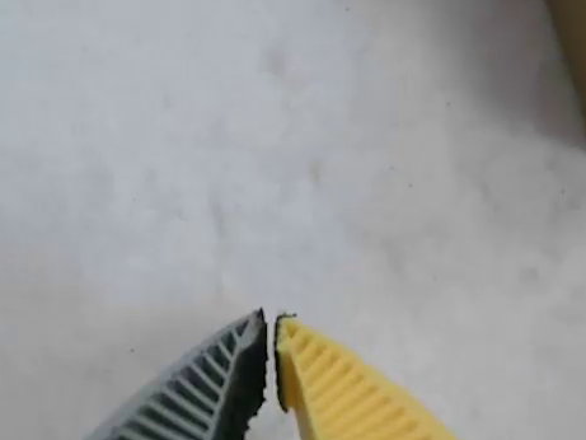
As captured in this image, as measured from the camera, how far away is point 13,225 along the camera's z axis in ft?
0.69

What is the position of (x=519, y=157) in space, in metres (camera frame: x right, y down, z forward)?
(0.071, -0.020, 0.180)

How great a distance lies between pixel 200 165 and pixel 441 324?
0.324 ft

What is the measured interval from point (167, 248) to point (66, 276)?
0.119ft

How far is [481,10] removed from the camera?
8.05 inches

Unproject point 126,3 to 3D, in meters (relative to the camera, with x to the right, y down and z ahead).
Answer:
(-0.070, -0.091, 0.244)

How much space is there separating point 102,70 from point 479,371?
179mm

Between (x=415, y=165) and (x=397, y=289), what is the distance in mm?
42

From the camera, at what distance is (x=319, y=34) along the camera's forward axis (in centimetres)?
21.6

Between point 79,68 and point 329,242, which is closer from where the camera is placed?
point 329,242

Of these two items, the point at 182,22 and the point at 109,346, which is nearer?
the point at 109,346

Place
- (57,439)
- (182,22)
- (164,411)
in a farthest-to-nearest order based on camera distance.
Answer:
(182,22)
(57,439)
(164,411)

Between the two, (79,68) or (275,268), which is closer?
(275,268)

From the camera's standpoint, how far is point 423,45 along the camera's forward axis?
20.4cm

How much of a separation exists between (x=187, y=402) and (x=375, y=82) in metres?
0.14

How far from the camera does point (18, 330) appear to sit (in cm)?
19.3

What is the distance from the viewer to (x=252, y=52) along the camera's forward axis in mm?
219

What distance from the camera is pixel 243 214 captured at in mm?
192

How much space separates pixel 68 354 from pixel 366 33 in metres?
0.15

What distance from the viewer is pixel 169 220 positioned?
198mm

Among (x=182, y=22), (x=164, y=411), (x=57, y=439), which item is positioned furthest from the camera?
(x=182, y=22)

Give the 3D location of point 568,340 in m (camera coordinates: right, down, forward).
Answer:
(0.076, 0.033, 0.156)

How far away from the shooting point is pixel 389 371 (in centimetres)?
16.3
